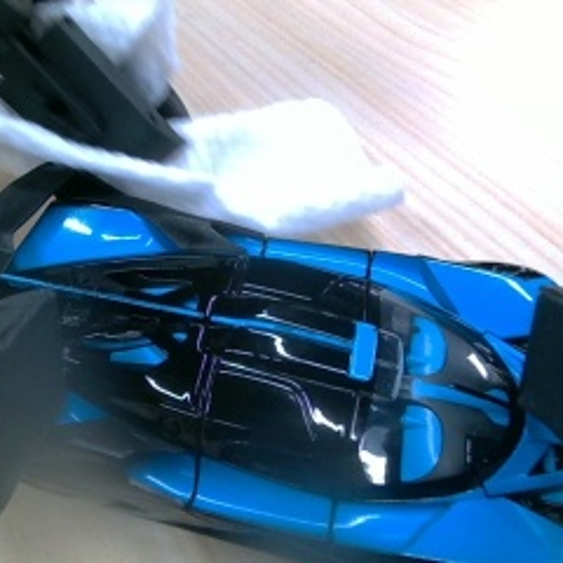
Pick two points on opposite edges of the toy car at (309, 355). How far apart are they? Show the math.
Physical span ≈ 5.8 cm
Edge pixels: (273, 529), (333, 246)
Span in pixels = √((333 − 273)² + (529 − 246)²) = 289 px
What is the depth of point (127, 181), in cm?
11.5
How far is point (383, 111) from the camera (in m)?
0.180
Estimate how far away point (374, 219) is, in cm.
15.2
